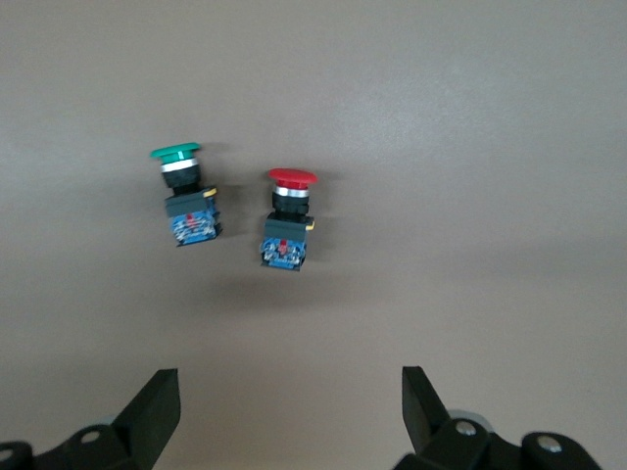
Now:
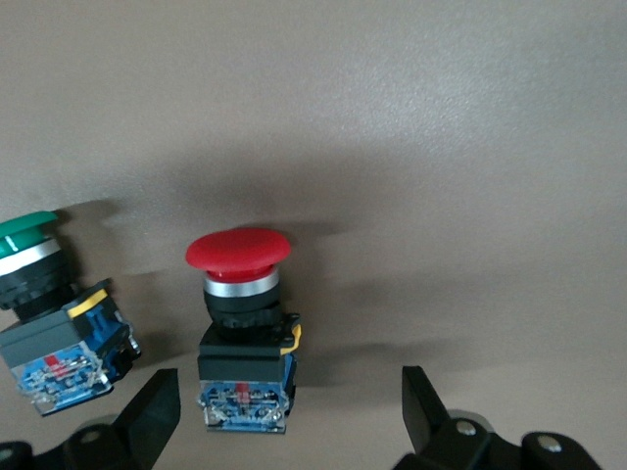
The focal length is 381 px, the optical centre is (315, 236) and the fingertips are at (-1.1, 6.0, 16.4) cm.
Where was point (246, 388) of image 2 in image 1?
[285, 243]
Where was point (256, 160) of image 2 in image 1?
[305, 135]
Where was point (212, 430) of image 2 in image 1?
[263, 265]
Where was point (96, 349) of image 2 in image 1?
[212, 215]
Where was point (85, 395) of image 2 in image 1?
[201, 238]
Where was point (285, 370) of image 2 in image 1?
[306, 239]
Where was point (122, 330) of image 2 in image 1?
[218, 213]
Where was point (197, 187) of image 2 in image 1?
[271, 145]
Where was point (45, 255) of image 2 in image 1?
[194, 164]
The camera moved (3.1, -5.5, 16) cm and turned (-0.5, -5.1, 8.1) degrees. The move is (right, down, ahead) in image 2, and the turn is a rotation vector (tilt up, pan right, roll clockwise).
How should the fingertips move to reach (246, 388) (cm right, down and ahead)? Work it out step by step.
In image 1: (285, 243)
Lens distortion: small
With the camera's turn undone = (285, 243) rotated by (0.5, 5.1, -8.1) degrees = (320, 241)
Shift in y = 241 − 388 = -147 px
Pixels from centre = 241 − 236 = 5 px
Depth = (focal length × move down − pixels from centre × move ahead) / shift = (381 × (-5.5) − 5 × 16) / (-147) = (-2095.5 − 80) / (-147) = -2175.5 / (-147) = 14.8 cm
Right of the camera = (x − centre x) × depth / focal length = (246 − 315) × 14.8 / 381 = -2.7 cm
Down from the camera = (y − centre y) × depth / focal length = (388 − 236) × 14.8 / 381 = 5.9 cm
Offset = (right, down, depth) − fingertips = (-2.7, 5.9, 14.8) − (-1.1, 6.0, 16.4) = (-1.6, -0.1, -1.6) cm
Is that point where the fingertips would close? yes
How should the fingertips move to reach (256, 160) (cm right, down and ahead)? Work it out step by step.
In image 1: (305, 135)
Lens distortion: small
With the camera's turn undone = (305, 135) rotated by (0.5, 5.1, -8.1) degrees = (324, 131)
Shift in x = 324 − 256 = 68 px
Pixels from centre = 324 − 315 = 9 px
Depth = (focal length × move right − pixels from centre × move ahead) / shift = (381 × 3.1 − 9 × 16) / 68 = (1181.1 − 144) / 68 = 1037.1 / 68 = 15.3 cm
Right of the camera = (x − centre x) × depth / focal length = (256 − 315) × 15.3 / 381 = -2.4 cm
Down from the camera = (y − centre y) × depth / focal length = (160 − 236) × 15.3 / 381 = -3.1 cm
Offset = (right, down, depth) − fingertips = (-2.4, -3.1, 15.3) − (-1.1, 6.0, 16.4) = (-1.3, -9.1, -1.1) cm
Is that point where the fingertips would close? no
